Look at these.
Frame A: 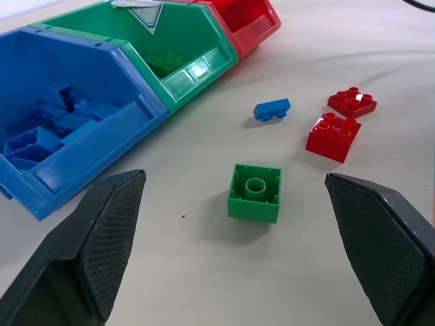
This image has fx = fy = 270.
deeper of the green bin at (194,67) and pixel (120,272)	green bin at (194,67)
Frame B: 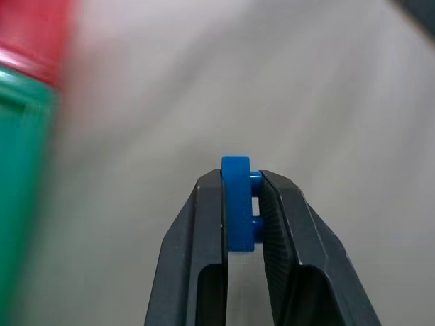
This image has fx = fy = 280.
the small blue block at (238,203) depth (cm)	8.8
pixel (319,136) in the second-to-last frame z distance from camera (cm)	21.2
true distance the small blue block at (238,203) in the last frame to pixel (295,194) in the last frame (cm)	2.0
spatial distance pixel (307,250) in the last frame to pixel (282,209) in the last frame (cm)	1.2
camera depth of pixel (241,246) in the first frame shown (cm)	16.9
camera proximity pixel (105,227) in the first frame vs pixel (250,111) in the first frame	pixel (105,227) in the first frame
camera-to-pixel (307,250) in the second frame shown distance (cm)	6.1
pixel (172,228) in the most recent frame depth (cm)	6.9
